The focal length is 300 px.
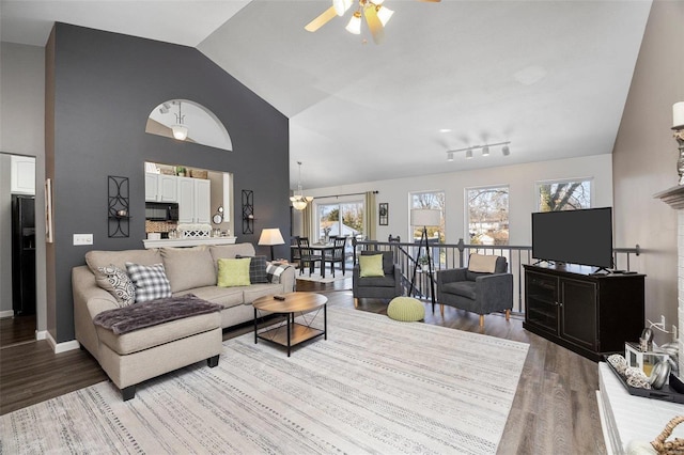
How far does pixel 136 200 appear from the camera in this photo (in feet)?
11.7

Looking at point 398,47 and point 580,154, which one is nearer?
point 398,47

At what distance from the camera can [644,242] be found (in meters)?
3.03

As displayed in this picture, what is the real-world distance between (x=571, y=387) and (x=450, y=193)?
518cm

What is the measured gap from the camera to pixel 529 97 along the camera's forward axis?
3.92m

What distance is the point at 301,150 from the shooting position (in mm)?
6953

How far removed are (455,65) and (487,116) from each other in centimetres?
128

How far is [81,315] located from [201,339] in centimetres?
129

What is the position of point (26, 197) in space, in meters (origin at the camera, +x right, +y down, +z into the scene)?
(-4.32, -0.42, 4.07)

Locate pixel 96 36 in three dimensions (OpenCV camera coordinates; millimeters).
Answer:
(-2677, -2082, 3248)

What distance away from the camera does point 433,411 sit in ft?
6.37

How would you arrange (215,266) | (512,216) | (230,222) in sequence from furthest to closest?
1. (512,216)
2. (230,222)
3. (215,266)

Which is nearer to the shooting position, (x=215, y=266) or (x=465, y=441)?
(x=465, y=441)

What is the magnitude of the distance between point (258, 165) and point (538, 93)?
4130 millimetres

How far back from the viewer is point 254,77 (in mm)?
4473

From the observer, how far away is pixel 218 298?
323cm

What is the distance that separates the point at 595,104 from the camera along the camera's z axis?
3.92 m

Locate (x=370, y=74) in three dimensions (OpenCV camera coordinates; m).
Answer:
(0.37, -2.01, 3.91)

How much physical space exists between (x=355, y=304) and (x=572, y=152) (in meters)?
4.69

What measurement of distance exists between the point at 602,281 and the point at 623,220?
2318 millimetres

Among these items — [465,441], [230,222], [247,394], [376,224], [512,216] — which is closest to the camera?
[465,441]

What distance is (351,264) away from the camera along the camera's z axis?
30.9 ft

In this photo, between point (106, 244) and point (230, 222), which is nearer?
point (106, 244)
